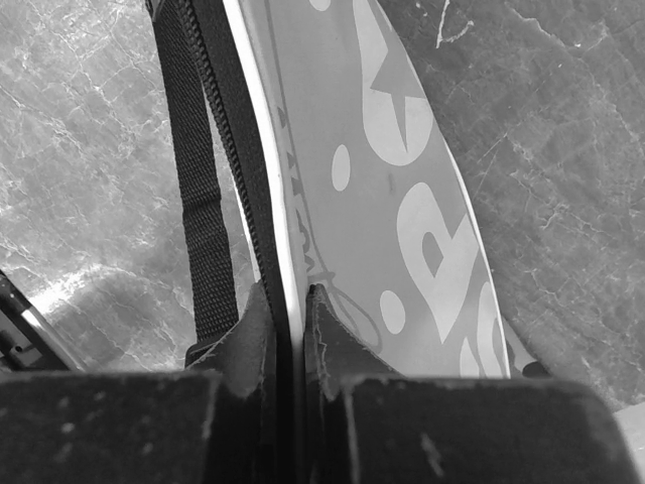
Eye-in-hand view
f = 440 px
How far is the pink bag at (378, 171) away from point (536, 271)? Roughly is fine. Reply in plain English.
About 21 centimeters, straight-line.
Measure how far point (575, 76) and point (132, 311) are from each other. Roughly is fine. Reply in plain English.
Somewhere around 37 centimeters.
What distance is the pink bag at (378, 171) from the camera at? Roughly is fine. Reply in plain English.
Roughly 19 centimeters.
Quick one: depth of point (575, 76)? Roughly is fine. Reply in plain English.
Close to 29 centimeters.
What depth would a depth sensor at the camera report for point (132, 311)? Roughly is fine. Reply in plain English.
That's 35 centimeters.
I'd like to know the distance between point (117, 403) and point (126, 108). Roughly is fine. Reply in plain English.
Somewhere around 30 centimeters.
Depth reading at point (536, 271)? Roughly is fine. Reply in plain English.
It's about 34 centimeters away.
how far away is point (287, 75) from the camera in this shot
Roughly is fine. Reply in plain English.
Estimated at 13 centimeters.
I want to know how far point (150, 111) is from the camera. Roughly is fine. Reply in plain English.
29 centimeters from the camera.
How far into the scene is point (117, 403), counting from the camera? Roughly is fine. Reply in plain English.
It's roughly 3 centimeters from the lens.
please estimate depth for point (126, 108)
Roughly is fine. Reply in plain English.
The camera is 29 centimeters from point (126, 108).
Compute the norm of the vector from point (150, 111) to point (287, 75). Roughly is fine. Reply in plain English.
About 20 centimeters, straight-line.
